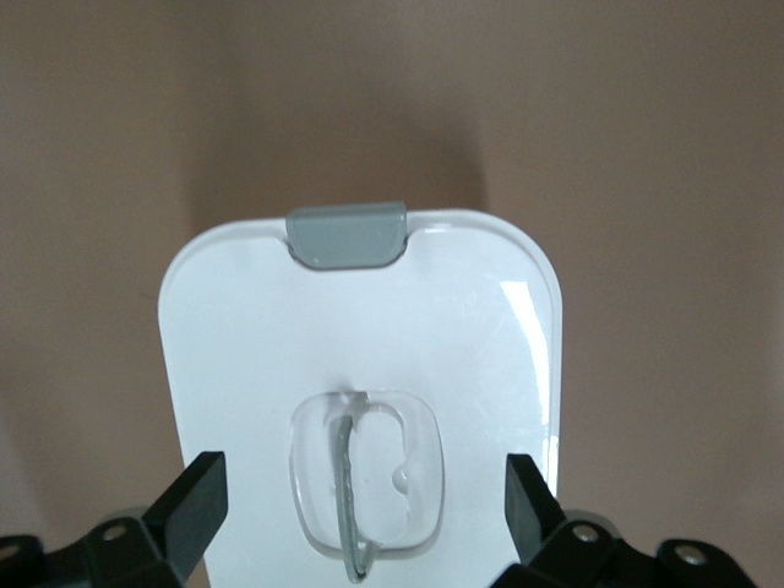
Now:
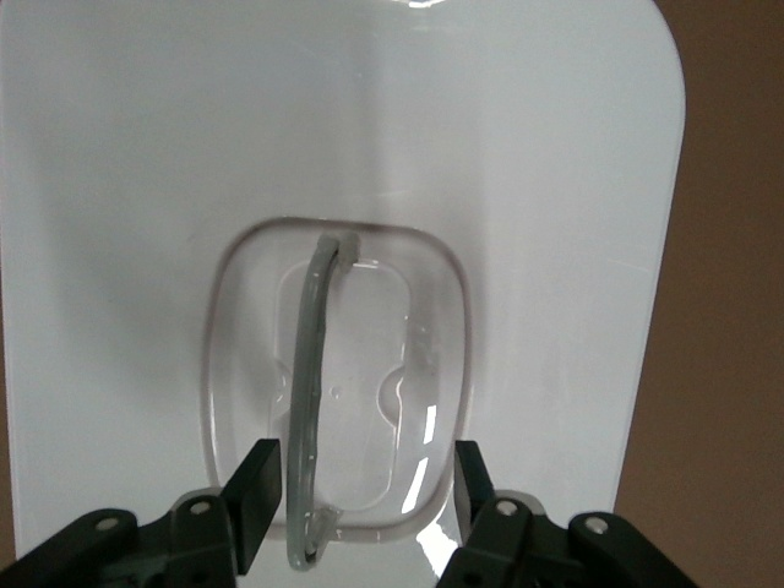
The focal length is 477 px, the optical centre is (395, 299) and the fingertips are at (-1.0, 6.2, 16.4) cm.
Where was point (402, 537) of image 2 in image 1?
[419, 554]
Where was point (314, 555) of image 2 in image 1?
[364, 573]
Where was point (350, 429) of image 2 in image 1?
[378, 499]
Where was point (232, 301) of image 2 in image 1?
[300, 441]
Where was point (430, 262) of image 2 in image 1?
[412, 402]
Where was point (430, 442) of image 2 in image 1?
[428, 501]
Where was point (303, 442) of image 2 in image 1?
[344, 508]
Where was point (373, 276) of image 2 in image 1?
[379, 415]
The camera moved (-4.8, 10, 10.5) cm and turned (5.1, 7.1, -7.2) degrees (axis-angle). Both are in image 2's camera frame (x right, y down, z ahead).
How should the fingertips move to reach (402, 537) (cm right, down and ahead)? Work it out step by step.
In image 1: (419, 554)
Lens distortion: small
Without the rotation = (419, 554) rotated by (-5.1, -7.1, 7.2) degrees = (323, 610)
Parallax in x = 323 - 402 = -79 px
Pixels from centre = 323 - 395 = -72 px
Depth = (focal length * move right - pixels from centre * move ahead) / parallax = (477 * (-4.8) - (-72) * 10.5) / (-79) = (-2289.6 - (-756)) / (-79) = -1533.6 / (-79) = 19.4 cm
Right of the camera = (x - centre x) * depth / focal length = (402 - 395) * 19.4 / 477 = 0.3 cm
Down from the camera = (y - centre y) * depth / focal length = (537 - 299) * 19.4 / 477 = 9.7 cm
Offset = (right, down, depth) - fingertips = (0.3, 9.7, 19.4) - (-1.0, 6.2, 16.4) = (1.3, 3.5, 3.0) cm
Between the fingers? no
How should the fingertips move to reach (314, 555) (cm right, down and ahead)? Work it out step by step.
In image 1: (364, 573)
Lens distortion: small
Without the rotation = (364, 573) rotated by (-5.1, -7.1, 7.2) degrees = (260, 629)
Parallax in y = 629 - 555 = 74 px
Pixels from centre = 629 - 299 = 330 px
Depth = (focal length * move down - pixels from centre * move ahead) / parallax = (477 * 10 - 330 * 10.5) / 74 = (4770 - 3465) / 74 = 1305 / 74 = 17.6 cm
Right of the camera = (x - centre x) * depth / focal length = (314 - 395) * 17.6 / 477 = -3.0 cm
Down from the camera = (y - centre y) * depth / focal length = (555 - 299) * 17.6 / 477 = 9.4 cm
Offset = (right, down, depth) - fingertips = (-3.0, 9.4, 17.6) - (-1.0, 6.2, 16.4) = (-2.0, 3.2, 1.2) cm
Between the fingers? no
